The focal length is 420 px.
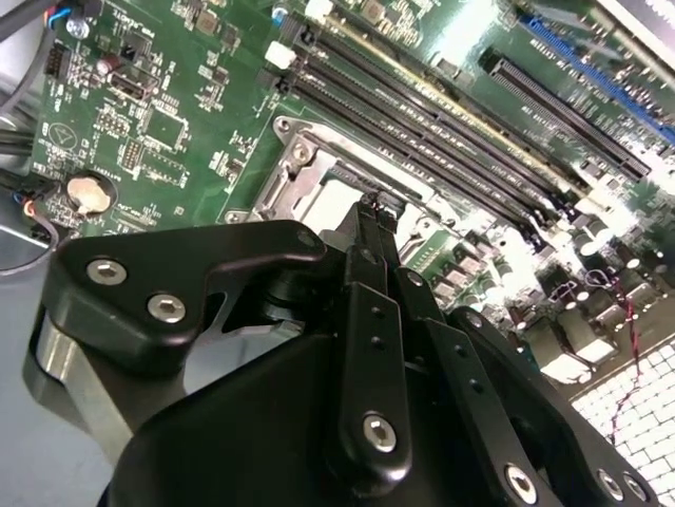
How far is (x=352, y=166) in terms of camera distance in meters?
0.190

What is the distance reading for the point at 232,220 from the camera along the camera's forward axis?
0.214 meters

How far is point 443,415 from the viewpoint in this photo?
80 mm

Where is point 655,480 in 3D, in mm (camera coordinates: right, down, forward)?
(144, 103, 187)

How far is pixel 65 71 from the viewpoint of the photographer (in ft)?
0.567

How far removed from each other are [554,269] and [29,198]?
26.6 cm

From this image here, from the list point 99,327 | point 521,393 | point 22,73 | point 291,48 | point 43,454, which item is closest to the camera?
point 99,327

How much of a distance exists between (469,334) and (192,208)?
15.3 cm

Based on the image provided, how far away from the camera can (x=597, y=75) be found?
0.156m

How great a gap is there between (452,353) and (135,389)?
6.3 centimetres

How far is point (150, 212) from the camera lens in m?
0.213

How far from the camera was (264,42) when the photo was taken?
164mm

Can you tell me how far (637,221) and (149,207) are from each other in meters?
0.247

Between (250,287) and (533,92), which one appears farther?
(533,92)

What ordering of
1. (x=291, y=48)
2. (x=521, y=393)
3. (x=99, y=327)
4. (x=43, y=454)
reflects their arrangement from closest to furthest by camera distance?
(x=99, y=327) < (x=521, y=393) < (x=291, y=48) < (x=43, y=454)

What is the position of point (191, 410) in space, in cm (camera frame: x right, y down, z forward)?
(-2.2, 2.4, 6.2)

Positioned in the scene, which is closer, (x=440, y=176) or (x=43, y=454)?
(x=440, y=176)

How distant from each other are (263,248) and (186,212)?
0.422 feet

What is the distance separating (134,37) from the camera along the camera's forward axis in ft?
0.540

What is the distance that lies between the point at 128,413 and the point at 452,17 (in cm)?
16.6

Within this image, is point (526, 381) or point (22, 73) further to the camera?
point (22, 73)

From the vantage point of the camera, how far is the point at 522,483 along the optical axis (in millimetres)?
65

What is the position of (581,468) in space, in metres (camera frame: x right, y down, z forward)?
(0.046, 0.041, 0.078)
